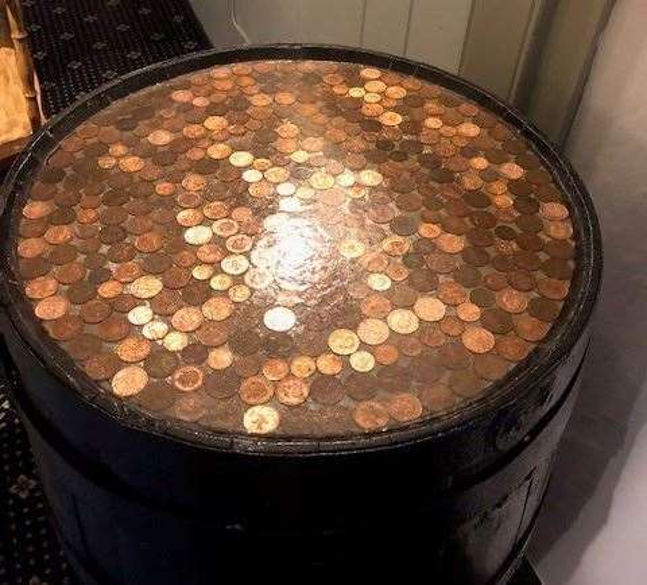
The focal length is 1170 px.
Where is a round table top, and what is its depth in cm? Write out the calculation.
Location: (294, 250)
Edge pixels: (15, 245), (573, 254)
Apparent span = √((573 − 15)² + (254 − 245)²) = 558 px
True span ≈ 46.8 cm
Distance = focal length × true span ÷ apparent span = 1170 × 46.8 ÷ 558 = 98.1 cm
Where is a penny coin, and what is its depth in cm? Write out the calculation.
Location: (403, 407)
Edge pixels: (386, 405), (421, 410)
Apparent span = √((421 − 386)² + (410 − 405)²) = 35 px
True span ≈ 2.6 cm
Distance = focal length × true span ÷ apparent span = 1170 × 2.6 ÷ 35 = 86.9 cm
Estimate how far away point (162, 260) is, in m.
0.96
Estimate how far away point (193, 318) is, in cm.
91.9
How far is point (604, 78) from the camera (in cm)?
110.5
